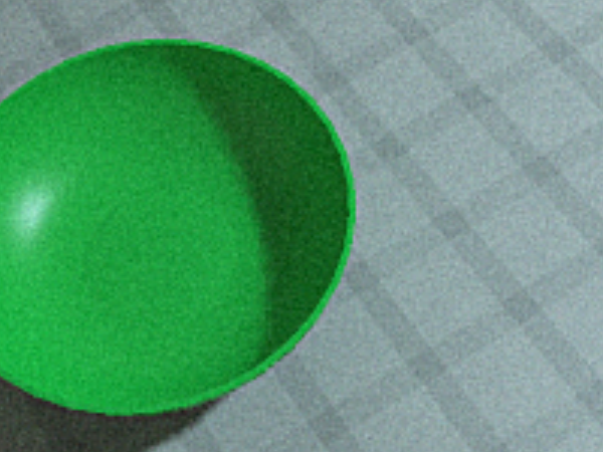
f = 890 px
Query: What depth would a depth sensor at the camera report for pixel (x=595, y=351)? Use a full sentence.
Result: In camera coordinates, pixel (x=595, y=351) has a depth of 40.9 centimetres.
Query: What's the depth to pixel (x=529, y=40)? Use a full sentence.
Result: Pixel (x=529, y=40) sits 49.4 centimetres from the camera.
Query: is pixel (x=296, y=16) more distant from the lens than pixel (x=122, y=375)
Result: Yes.
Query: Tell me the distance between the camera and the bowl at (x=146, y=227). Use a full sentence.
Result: Relative to the camera, the bowl at (x=146, y=227) sits at a depth of 44.3 centimetres.
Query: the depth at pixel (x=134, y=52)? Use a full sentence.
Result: From where the picture was taken, pixel (x=134, y=52) is about 44.1 centimetres away.
